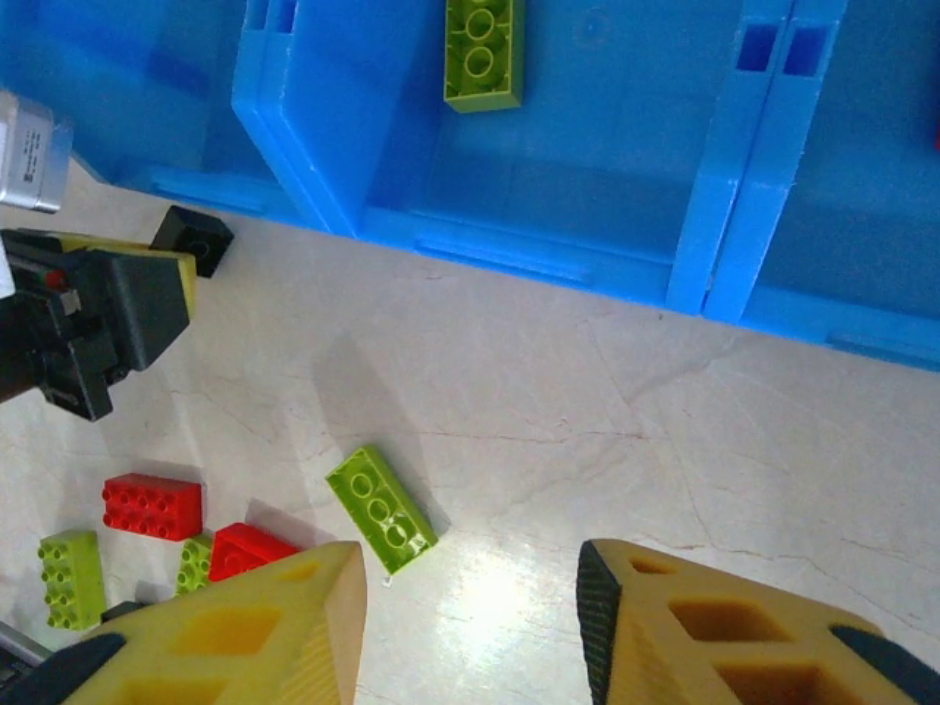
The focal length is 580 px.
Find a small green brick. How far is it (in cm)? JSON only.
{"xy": [197, 550], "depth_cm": 35.7}
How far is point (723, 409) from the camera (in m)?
0.249
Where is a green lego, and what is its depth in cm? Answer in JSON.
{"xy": [69, 557], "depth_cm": 39.1}
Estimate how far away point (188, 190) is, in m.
0.281
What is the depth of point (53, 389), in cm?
25.3
